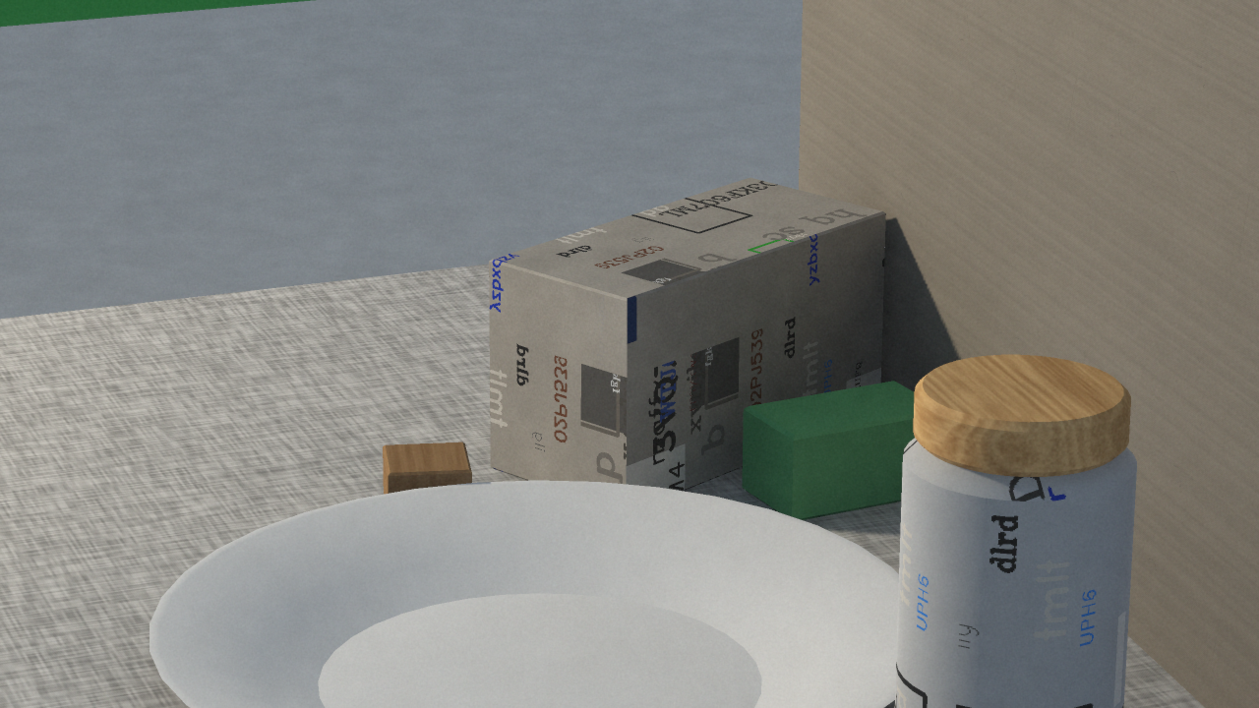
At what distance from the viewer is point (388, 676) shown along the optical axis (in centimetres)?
106.4

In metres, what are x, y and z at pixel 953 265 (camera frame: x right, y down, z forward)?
(0.108, -0.029, 1.218)

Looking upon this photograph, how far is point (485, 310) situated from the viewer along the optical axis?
4.583ft

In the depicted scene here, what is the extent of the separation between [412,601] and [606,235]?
7.05 inches

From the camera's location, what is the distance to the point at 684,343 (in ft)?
3.934

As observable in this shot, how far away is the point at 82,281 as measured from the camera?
14.350 ft

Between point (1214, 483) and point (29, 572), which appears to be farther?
point (29, 572)

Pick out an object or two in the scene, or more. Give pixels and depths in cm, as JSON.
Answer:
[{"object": "box", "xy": [679, 332], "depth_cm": 119.6}, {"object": "block", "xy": [828, 449], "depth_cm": 118.8}]

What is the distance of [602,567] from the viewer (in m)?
1.132

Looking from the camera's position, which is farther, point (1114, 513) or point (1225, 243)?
point (1225, 243)

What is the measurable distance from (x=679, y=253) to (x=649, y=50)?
4.246 metres

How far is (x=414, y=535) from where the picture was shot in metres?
1.138

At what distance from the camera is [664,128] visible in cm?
503.6

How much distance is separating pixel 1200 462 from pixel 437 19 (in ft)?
15.196

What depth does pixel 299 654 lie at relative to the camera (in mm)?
1072

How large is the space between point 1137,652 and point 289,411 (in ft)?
1.124

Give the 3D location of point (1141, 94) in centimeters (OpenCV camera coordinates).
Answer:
(14.9, -7.6, 106.1)

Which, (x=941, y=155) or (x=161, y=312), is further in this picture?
(x=161, y=312)
